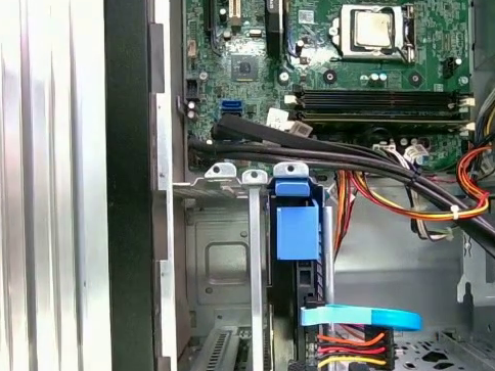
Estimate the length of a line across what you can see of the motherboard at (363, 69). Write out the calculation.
True span ≈ 24.6 cm
Edge pixels: (185, 69), (469, 69)
Apparent span = 469 - 185 = 284 px
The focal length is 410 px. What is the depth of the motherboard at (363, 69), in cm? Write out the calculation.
Distance from the camera = focal length * true span / apparent span = 410 * 24.6 / 284 = 35.5 cm
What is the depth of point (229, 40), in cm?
33.6
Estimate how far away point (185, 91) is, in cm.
33.0
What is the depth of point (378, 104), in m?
0.342
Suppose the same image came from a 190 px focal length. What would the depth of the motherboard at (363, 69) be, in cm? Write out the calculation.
Distance from the camera = focal length * true span / apparent span = 190 * 24.6 / 284 = 16.5 cm
